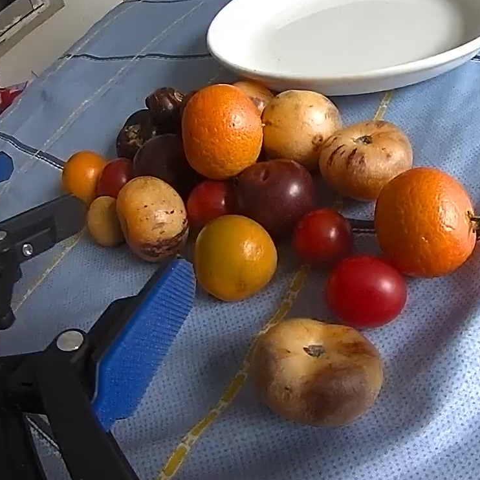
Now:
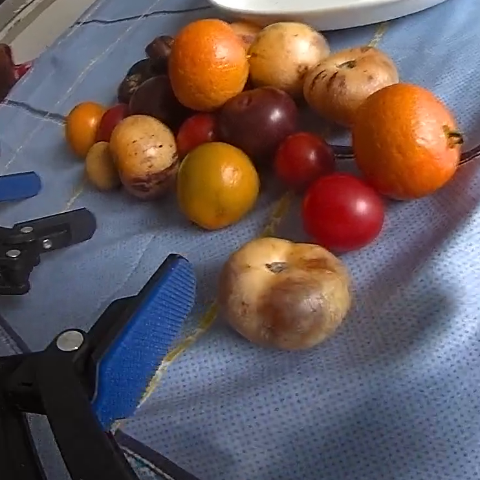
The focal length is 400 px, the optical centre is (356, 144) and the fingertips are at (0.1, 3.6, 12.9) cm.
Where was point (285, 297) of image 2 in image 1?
[329, 383]
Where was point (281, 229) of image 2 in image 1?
[300, 304]
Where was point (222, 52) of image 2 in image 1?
[240, 122]
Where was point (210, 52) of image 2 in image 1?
[228, 122]
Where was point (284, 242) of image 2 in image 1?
[316, 324]
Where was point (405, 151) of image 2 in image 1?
[433, 238]
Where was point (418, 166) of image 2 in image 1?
[443, 252]
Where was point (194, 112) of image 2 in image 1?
[206, 179]
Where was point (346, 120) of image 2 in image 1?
[362, 196]
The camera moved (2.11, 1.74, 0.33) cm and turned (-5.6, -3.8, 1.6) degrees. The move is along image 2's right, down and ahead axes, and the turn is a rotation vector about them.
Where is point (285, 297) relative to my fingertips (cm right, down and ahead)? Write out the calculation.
Match in image 1: (329, 383)
Lens distortion: large, but it mostly cancels out here
Without the rotation = (329, 383) rotated by (5.6, 3.8, -1.6) degrees = (362, 333)
Disparity in x = 362 - 285 = 77 px
Pixels from centre = 362 - 356 = 6 px
Depth = (focal length * move right - pixels from centre * move ahead) / disparity = (400 * 2.11 - 6 * 0.33) / 77 = (844 - 1.98) / 77 = 842.02 / 77 = 10.9 cm
Right of the camera ≈ -2.1 cm
Down from the camera ≈ 4.4 cm
From the fingertips = (right, down, depth) - fingertips = (-2.1, 4.4, 10.9) - (0.1, 3.6, 12.9) = (-2.2, 0.8, -2.0) cm
If I closed now, would that point be between the fingertips? maybe
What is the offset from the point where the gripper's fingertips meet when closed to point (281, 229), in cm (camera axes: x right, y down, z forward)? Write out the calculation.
Match in image 1: (300, 304)
Lens distortion: large, but it mostly cancels out here
Without the rotation = (300, 304) rotated by (5.6, 3.8, -1.6) degrees = (332, 260)
Disparity in x = 332 - 281 = 51 px
Pixels from centre = 332 - 356 = -24 px
Depth = (focal length * move right - pixels from centre * move ahead) / disparity = (400 * 2.11 - (-24) * 0.33) / 51 = (844 - (-7.92)) / 51 = 851.92 / 51 = 16.7 cm
Right of the camera ≈ -3.2 cm
Down from the camera ≈ 3.7 cm
From the fingertips = (right, down, depth) - fingertips = (-3.2, 3.7, 16.7) - (0.1, 3.6, 12.9) = (-3.3, 0.1, 3.8) cm
If I closed now, would that point be between the fingertips? no
